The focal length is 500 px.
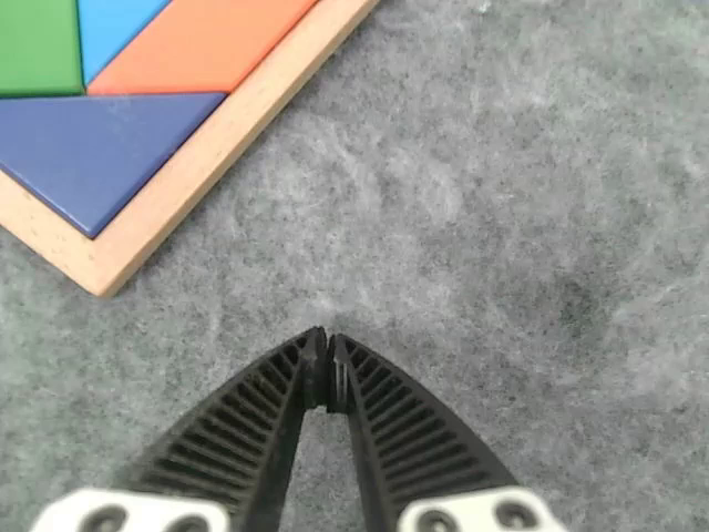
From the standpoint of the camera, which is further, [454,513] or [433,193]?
[433,193]

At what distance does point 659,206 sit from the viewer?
0.524ft

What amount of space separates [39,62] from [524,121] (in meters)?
0.131

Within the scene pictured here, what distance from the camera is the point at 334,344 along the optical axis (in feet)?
0.403

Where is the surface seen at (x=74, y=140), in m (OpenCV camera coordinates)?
(-0.069, -0.030, 0.119)

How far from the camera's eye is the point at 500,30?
15.4cm

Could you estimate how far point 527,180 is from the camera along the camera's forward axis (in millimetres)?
152

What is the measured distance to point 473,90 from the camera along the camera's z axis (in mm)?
151

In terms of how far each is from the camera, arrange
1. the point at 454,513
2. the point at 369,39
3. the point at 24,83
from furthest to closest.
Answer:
the point at 369,39 > the point at 24,83 > the point at 454,513

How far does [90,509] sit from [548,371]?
0.120m

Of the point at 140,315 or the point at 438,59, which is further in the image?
the point at 438,59

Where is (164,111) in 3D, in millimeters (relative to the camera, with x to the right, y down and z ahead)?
(-50, -38, 124)

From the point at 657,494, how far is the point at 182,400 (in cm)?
14.0

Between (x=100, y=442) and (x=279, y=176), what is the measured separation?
0.082 meters

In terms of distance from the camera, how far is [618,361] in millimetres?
151

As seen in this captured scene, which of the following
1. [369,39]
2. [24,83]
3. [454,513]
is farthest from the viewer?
[369,39]

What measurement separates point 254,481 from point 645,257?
135 mm

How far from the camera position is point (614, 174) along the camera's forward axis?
15.8cm

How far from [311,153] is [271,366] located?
2.43 inches

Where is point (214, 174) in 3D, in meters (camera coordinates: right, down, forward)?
(-0.038, -0.023, 0.127)

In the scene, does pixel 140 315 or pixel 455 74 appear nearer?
pixel 140 315

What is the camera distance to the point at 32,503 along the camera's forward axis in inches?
4.75

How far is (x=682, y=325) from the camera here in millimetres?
157
